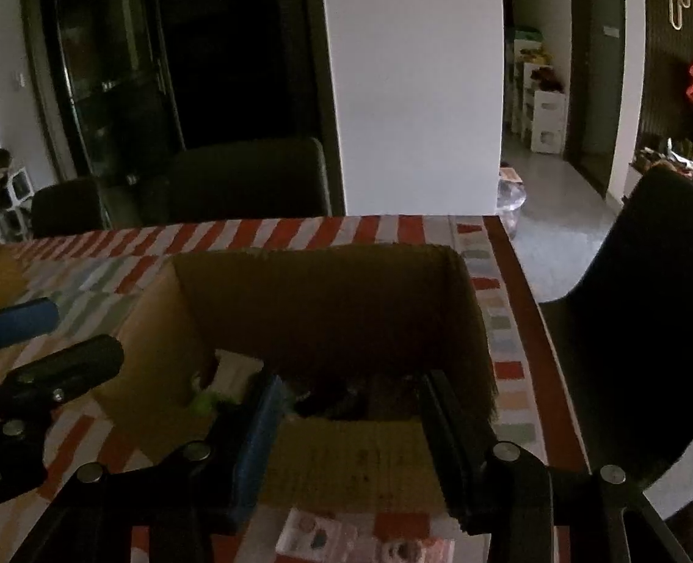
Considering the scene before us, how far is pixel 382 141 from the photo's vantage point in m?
1.29

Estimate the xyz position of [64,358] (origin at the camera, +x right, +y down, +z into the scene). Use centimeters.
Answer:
(-10.2, 2.8, 10.6)

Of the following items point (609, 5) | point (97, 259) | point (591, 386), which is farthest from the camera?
point (609, 5)

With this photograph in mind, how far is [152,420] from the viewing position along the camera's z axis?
181mm

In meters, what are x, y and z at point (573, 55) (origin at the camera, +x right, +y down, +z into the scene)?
(1.915, -1.916, 2.340)

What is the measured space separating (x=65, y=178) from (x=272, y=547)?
2.12 metres

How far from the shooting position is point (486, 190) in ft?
4.44

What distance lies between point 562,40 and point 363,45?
8.788ft

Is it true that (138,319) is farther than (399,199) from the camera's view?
No

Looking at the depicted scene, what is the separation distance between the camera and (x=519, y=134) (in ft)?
10.87

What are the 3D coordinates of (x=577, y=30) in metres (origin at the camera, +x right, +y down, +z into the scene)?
(1.934, -2.104, 2.196)

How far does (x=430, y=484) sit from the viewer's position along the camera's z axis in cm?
19.6

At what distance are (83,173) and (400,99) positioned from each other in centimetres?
168.4

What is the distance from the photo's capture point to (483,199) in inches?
54.19

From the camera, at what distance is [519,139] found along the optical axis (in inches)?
131.97

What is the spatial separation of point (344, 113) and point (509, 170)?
1.22 m

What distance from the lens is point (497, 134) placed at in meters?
1.21

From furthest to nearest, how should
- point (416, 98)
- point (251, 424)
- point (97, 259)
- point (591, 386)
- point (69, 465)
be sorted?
1. point (416, 98)
2. point (97, 259)
3. point (591, 386)
4. point (69, 465)
5. point (251, 424)

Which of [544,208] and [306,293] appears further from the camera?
[544,208]

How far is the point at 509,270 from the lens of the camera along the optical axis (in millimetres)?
480

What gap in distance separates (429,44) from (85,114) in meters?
1.67

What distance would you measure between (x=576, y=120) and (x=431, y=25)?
2447 mm

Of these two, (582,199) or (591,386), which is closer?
(591,386)
